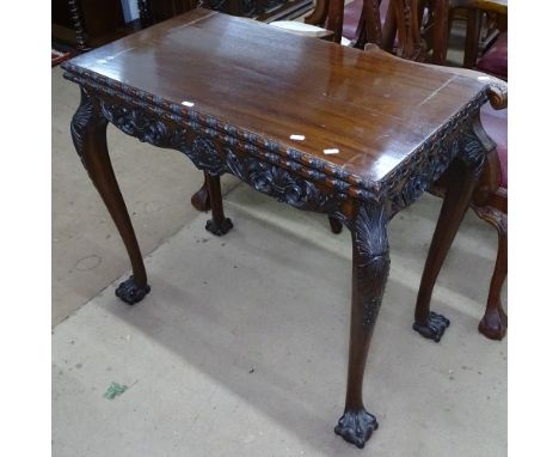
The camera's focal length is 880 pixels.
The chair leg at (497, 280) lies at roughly 2.45 m from the camera.
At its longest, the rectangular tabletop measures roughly 0.88 m.
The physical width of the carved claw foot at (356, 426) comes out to 0.10 m.
